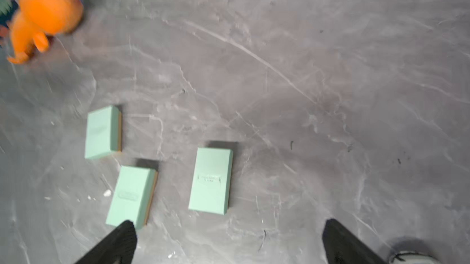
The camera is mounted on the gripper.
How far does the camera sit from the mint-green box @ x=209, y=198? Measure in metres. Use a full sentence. Along the camera's viewing axis, the mint-green box @ x=209, y=198 is 0.256 metres out.
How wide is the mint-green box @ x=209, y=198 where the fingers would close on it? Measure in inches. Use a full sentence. In reality, the mint-green box @ x=209, y=198 is 2.0 inches wide.
